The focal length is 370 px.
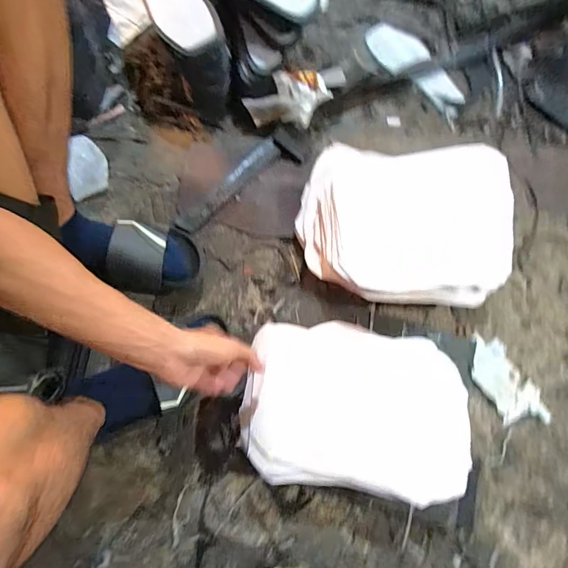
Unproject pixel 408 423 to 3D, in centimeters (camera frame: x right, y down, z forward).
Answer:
(17.1, 19.2, 50.2)

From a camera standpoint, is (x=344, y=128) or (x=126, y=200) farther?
(x=344, y=128)

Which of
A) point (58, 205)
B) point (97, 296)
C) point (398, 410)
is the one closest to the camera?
point (97, 296)

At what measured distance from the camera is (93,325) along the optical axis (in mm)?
356

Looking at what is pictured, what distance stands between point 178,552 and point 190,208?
0.517m

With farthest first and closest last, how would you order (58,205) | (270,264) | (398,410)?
(270,264)
(398,410)
(58,205)

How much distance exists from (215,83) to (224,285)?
38.6cm

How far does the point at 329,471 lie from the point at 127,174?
1.862ft

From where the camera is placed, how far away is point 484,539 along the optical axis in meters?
0.509

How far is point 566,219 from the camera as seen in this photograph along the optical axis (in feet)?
1.994

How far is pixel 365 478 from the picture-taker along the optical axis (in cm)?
46.1

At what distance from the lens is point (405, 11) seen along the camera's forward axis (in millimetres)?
754

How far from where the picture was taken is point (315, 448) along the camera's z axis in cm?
48.0

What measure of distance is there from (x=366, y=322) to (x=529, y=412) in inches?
10.73

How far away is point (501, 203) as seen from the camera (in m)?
0.545

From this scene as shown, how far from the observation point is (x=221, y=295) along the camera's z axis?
0.594m

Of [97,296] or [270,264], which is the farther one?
[270,264]

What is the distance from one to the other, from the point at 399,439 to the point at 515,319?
282mm

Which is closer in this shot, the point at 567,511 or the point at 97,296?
the point at 97,296

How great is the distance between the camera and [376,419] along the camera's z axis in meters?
0.503

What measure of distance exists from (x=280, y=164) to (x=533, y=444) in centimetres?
59.7

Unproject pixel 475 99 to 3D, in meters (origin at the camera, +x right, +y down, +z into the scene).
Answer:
(0.376, -0.362, 0.717)

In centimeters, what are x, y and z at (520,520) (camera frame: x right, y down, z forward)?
(33.5, 33.6, 51.9)
